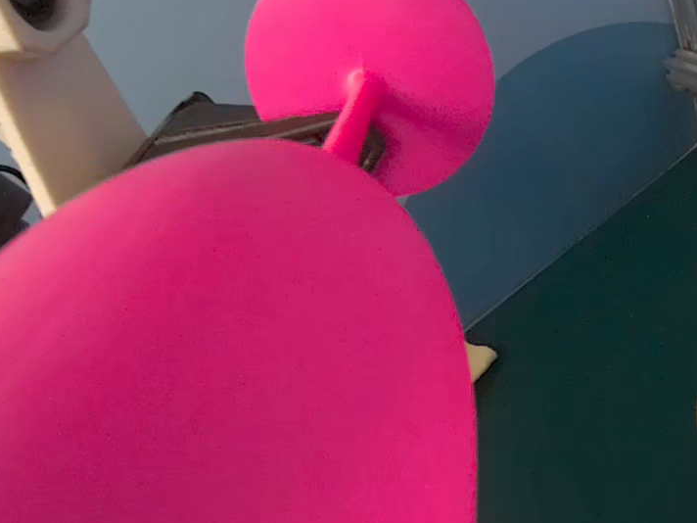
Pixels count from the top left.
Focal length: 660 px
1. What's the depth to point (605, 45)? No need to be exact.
30 in
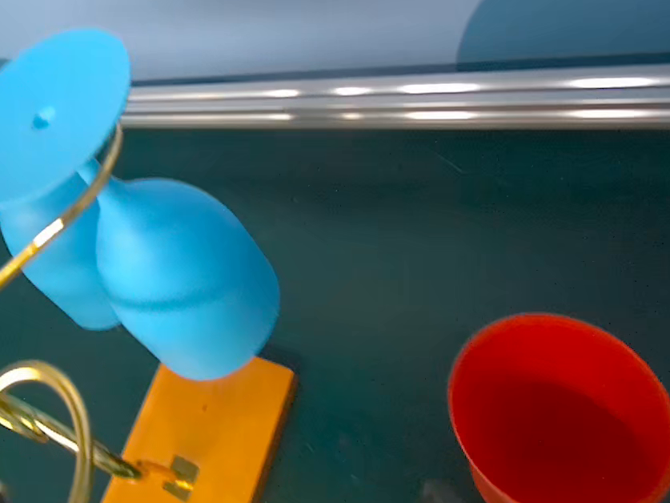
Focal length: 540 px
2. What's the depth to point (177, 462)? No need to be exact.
17 in
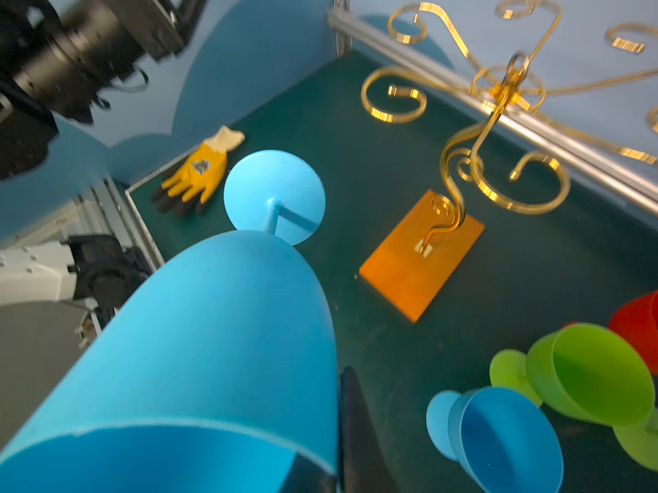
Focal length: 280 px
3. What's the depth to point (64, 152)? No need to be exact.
23 in
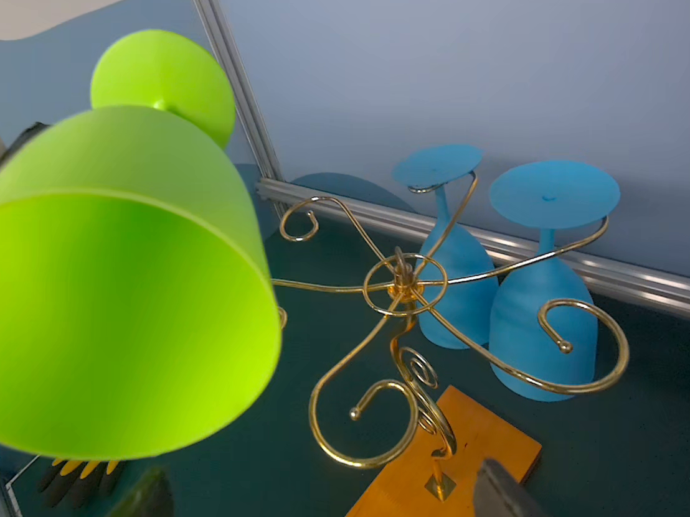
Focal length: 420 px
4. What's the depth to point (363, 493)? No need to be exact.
20 in
